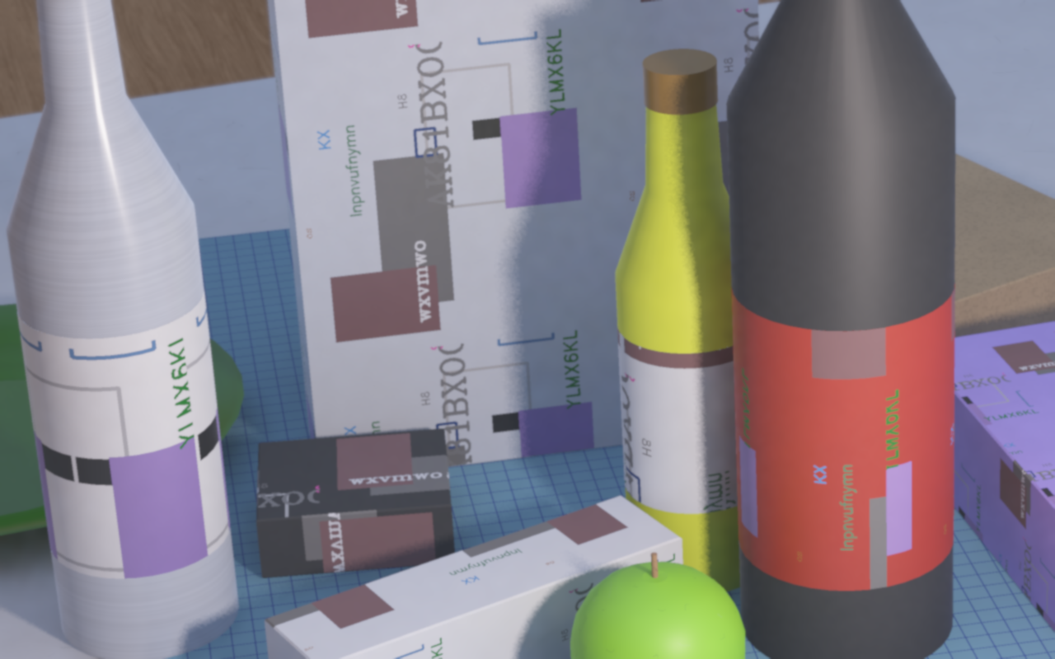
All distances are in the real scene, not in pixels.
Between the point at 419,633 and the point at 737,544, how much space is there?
0.523 feet

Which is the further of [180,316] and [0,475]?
[0,475]

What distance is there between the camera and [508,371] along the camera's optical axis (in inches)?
55.32

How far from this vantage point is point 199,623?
1.284 meters

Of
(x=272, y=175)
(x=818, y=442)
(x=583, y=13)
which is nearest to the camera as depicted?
(x=818, y=442)

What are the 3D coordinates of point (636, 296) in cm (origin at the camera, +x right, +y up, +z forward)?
(4.5, 1.4, 125.4)

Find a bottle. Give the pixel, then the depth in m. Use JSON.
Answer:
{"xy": [681, 322], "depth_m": 1.249}

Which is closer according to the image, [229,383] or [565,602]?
[565,602]

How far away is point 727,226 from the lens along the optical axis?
4.098 ft

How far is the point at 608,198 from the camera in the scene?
137.7 cm

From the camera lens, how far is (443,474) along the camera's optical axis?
135.3 centimetres

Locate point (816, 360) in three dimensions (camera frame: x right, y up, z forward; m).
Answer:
(0.111, -0.012, 1.181)

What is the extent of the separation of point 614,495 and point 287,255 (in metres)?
0.333

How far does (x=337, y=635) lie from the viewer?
1.214 metres

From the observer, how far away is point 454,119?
134.9 cm

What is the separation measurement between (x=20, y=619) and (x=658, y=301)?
0.312m

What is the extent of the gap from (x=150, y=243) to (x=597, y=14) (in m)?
0.245

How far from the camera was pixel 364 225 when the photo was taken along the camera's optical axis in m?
1.363
